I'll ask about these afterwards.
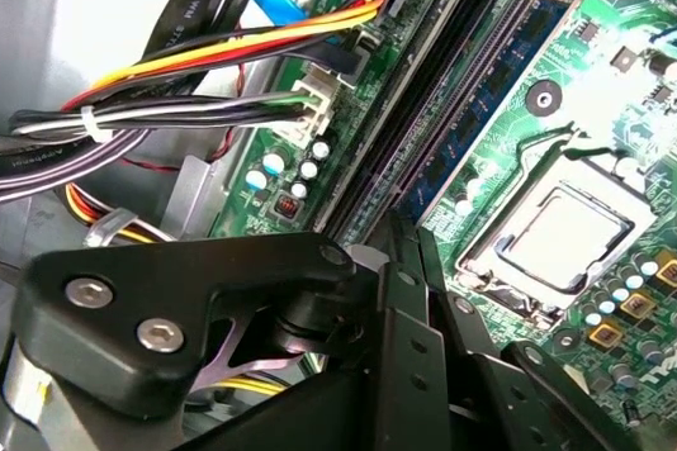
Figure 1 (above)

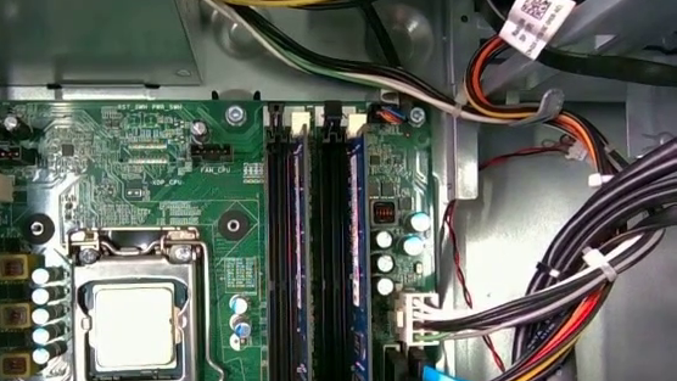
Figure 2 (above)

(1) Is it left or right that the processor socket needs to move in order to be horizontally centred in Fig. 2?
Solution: right
